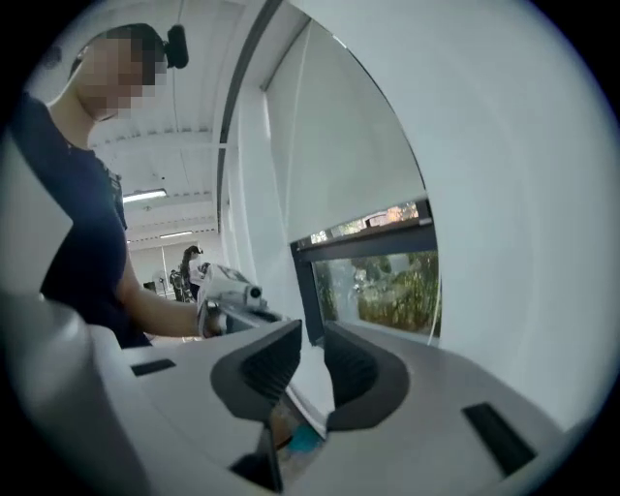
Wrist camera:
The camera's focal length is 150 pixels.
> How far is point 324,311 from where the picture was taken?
~95.5 cm.
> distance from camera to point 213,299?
~17.1 cm.
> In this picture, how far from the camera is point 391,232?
~42.6 cm.
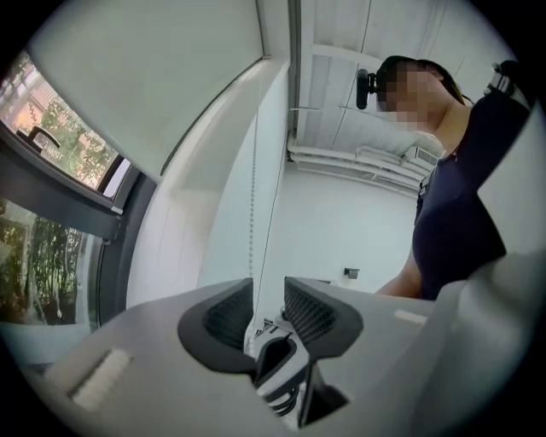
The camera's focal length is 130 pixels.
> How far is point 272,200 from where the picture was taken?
~96.4 cm.
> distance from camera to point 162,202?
~26.9 cm.
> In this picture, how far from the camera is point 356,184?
~195.9 cm.
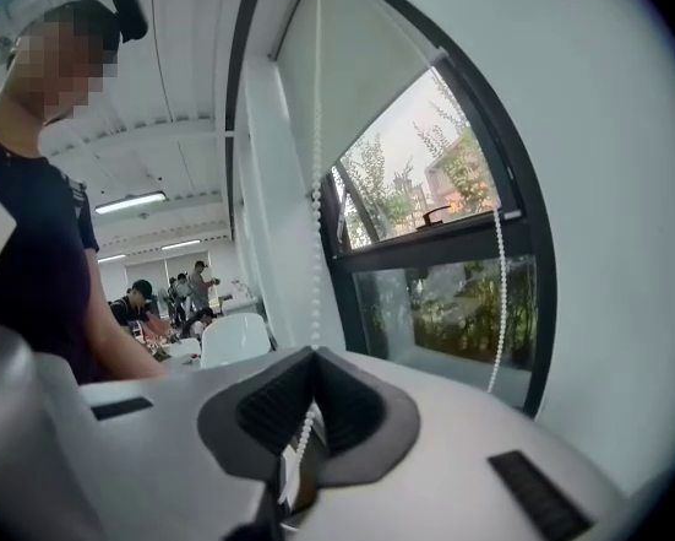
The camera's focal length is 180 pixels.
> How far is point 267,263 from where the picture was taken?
~153.3 cm.
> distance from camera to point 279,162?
~77.1 cm.
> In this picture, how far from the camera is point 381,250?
~61.9 cm.
